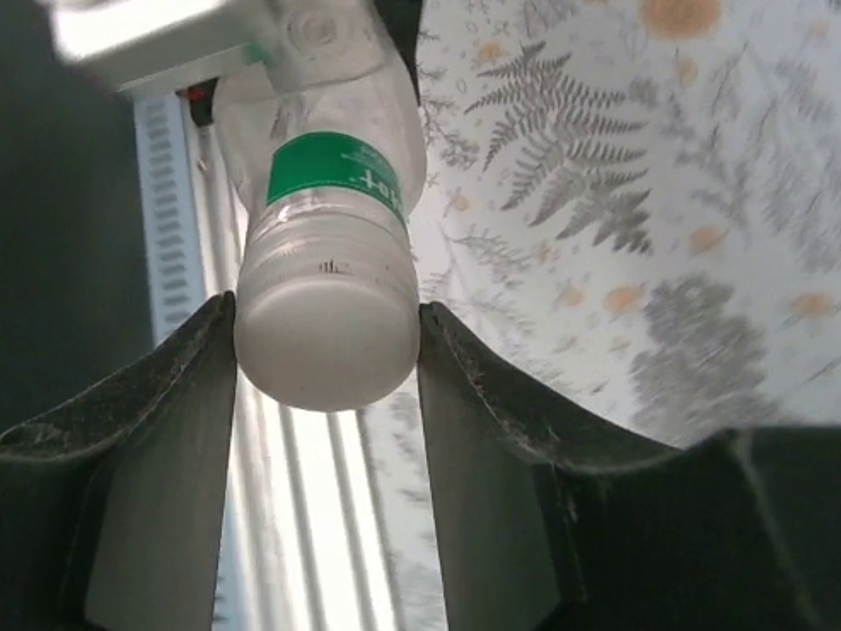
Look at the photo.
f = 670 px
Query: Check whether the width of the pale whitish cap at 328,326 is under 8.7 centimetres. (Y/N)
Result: Y
